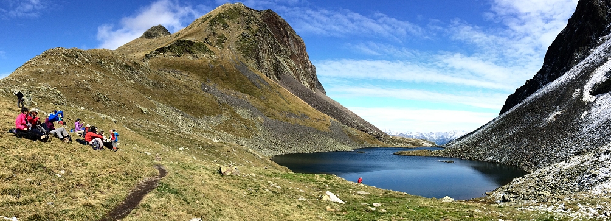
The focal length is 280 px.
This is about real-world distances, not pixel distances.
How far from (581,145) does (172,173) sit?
96.2m

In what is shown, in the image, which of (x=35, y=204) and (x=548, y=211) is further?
(x=548, y=211)

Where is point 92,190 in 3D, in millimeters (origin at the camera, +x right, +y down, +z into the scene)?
(-12097, 4528, 16156)

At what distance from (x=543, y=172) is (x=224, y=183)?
52150 mm

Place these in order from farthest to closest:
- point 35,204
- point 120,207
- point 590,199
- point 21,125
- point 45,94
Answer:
point 45,94, point 590,199, point 21,125, point 120,207, point 35,204

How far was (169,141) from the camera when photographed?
46719 mm

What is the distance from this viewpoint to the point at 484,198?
4272 cm

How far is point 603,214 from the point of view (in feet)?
64.6

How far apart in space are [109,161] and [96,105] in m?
49.1

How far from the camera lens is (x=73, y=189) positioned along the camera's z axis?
15.6 metres

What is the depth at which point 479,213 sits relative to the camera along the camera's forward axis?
71.8 ft

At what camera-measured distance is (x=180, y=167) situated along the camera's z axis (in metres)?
29.6

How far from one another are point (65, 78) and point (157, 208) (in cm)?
6799

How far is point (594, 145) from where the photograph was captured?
69.1 m

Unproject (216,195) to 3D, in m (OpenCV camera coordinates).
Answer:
(-6.63, 6.27, 21.09)

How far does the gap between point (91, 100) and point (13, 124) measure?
155 ft

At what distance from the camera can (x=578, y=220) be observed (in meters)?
19.6

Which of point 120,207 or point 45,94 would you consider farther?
point 45,94

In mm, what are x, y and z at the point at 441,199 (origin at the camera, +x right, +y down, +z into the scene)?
(13954, 9198, 29250)

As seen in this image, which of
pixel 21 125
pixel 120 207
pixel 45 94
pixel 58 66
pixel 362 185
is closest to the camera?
pixel 120 207

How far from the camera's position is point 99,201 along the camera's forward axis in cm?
1482

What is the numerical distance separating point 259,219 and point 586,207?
25.1 meters

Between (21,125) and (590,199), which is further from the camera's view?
(590,199)
